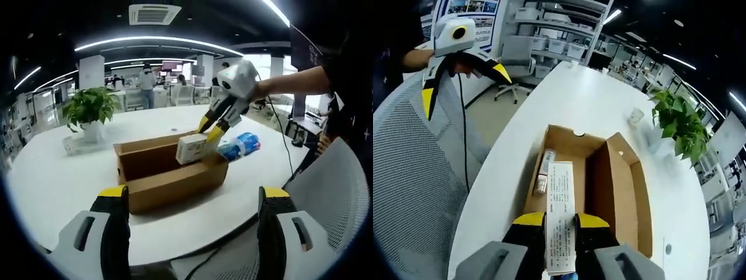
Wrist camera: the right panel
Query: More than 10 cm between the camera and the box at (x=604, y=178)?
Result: Yes
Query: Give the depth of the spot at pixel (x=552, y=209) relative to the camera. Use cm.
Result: ~10.9 cm
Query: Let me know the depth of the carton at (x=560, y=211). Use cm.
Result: ~10.9 cm
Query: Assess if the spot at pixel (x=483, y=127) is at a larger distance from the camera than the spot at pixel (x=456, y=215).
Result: Yes
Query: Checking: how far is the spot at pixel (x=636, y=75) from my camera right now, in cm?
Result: ~450.2 cm
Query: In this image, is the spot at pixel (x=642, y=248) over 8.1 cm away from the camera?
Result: Yes
